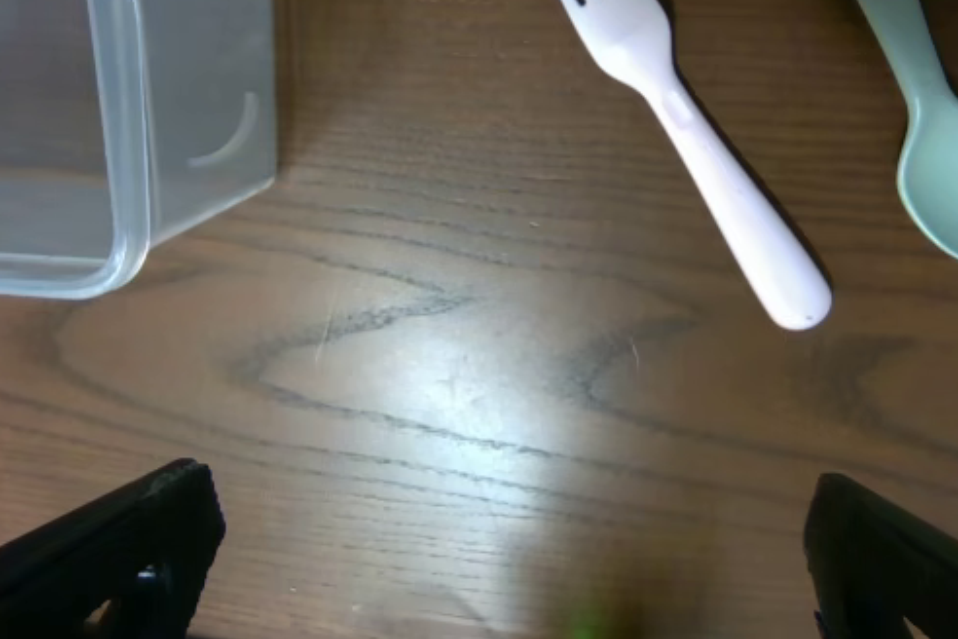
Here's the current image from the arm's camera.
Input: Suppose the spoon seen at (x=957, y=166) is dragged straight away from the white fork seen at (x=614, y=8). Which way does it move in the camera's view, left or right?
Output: Right
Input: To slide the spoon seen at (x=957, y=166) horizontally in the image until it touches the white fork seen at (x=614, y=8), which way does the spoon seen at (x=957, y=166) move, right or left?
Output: Left
